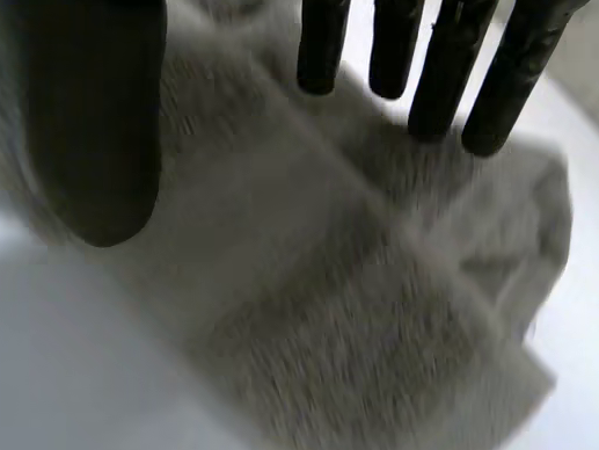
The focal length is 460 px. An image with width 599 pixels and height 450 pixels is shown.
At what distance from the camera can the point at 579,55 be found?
485mm

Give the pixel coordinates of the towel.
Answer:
(349, 313)

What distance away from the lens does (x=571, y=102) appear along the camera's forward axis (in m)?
0.502

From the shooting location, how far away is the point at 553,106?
471mm

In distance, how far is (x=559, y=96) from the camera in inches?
19.42
